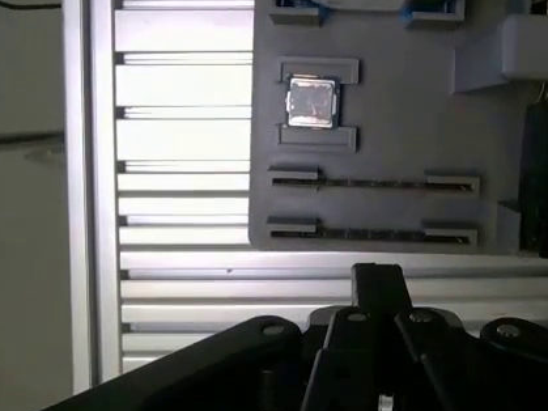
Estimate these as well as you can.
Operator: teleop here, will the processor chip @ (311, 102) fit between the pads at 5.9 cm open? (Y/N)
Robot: Y
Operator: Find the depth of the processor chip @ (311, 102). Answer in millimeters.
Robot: 355 mm
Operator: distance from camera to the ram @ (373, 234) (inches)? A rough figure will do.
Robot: 15 in
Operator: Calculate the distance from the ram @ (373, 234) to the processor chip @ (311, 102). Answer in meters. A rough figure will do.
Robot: 0.10 m
